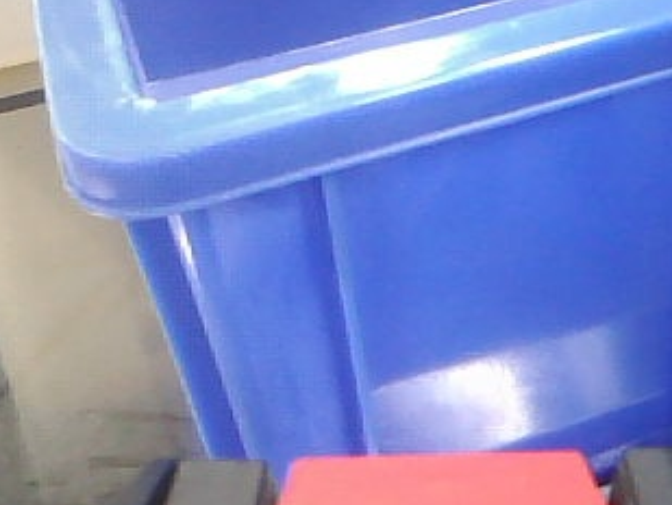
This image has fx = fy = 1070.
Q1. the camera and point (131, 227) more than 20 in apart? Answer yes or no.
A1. no

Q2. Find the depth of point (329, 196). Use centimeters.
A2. 22.5 cm

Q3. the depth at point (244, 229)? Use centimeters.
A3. 23.1 cm

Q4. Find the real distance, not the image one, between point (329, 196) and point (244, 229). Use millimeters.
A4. 20 mm

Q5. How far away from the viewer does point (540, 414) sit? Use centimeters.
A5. 29.4 cm

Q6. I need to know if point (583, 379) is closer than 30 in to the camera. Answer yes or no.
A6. yes

